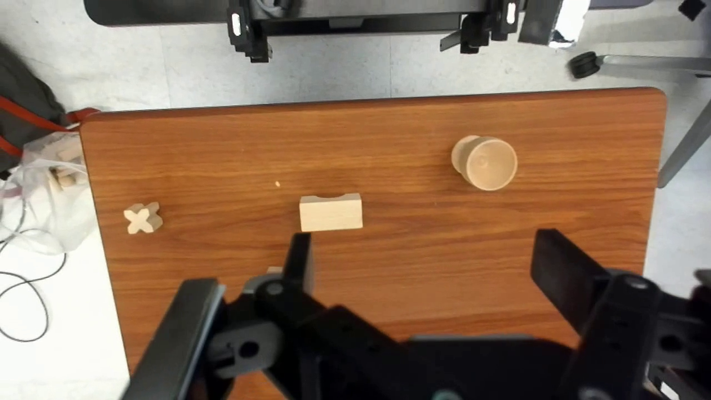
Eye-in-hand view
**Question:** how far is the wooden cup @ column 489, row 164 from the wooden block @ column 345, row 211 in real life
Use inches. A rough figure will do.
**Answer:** About 5 in

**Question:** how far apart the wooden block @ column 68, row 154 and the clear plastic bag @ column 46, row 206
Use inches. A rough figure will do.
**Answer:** About 9 in

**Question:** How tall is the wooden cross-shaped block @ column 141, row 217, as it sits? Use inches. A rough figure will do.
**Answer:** About 1 in

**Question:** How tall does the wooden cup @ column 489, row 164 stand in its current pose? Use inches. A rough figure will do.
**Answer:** About 2 in

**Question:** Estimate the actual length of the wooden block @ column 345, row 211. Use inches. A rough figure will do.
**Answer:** About 2 in

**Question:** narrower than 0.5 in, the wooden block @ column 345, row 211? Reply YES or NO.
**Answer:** NO

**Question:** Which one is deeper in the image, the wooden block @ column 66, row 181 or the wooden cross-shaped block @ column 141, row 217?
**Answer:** The wooden block

